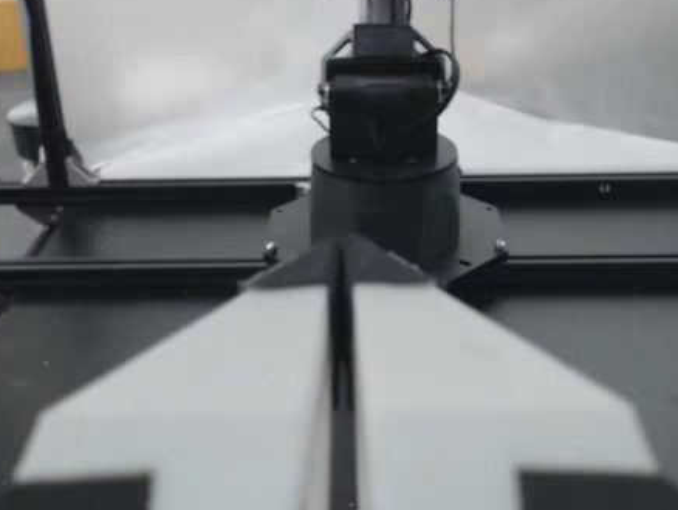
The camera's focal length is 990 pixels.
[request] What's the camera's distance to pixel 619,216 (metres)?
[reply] I'd say 0.934 m.
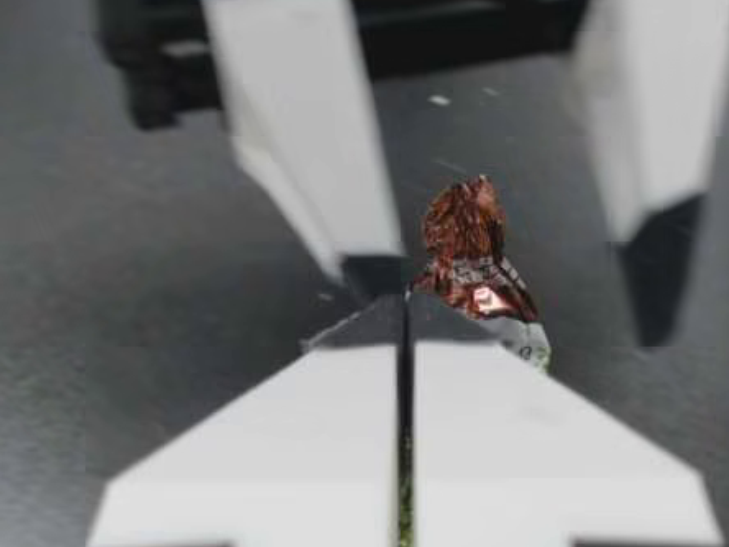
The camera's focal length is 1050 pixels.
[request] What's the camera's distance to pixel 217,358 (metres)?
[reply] I'd say 0.376 m.
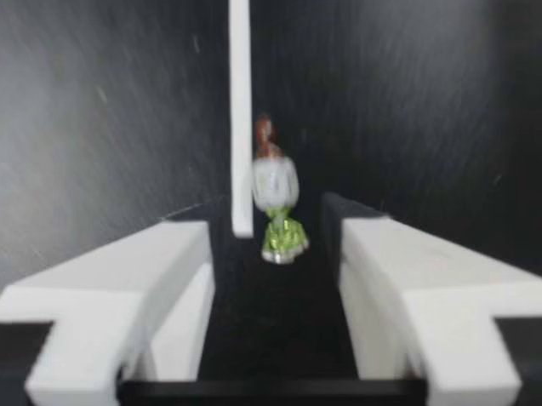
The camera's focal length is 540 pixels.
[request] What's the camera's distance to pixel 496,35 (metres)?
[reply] I'd say 0.268 m.
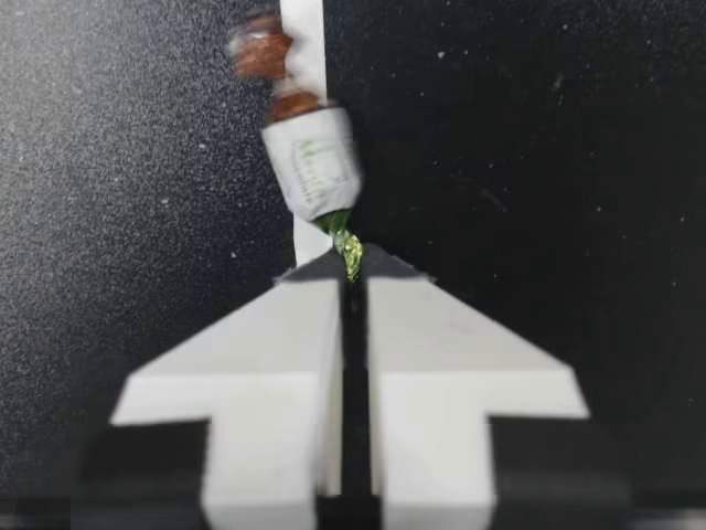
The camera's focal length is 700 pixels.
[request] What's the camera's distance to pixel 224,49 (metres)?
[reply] I'd say 0.144 m.
